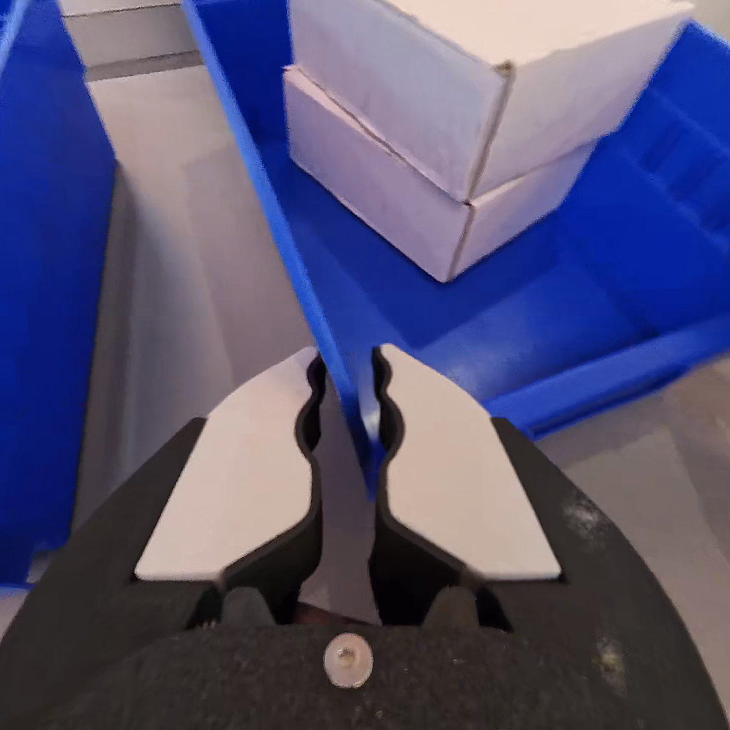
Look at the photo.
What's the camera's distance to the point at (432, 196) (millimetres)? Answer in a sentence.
The estimated depth of the point at (432, 196) from the camera is 203 mm.
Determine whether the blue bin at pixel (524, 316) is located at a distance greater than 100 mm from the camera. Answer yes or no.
yes
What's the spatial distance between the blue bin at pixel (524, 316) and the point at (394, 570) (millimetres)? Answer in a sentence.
Measured in 3D, the distance from the blue bin at pixel (524, 316) to the point at (394, 570) is 194 mm.
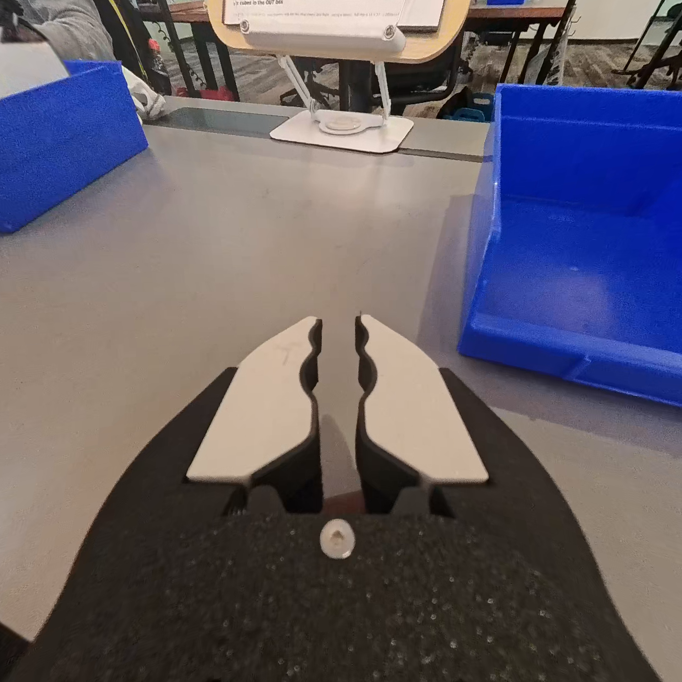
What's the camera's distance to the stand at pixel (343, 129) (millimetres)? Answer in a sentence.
The estimated depth of the stand at pixel (343, 129) from the camera is 488 mm.
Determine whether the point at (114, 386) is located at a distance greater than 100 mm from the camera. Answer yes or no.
yes
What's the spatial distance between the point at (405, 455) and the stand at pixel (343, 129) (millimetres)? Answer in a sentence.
Measured in 3D, the distance from the point at (405, 455) to the stand at pixel (343, 129) is 572 mm.
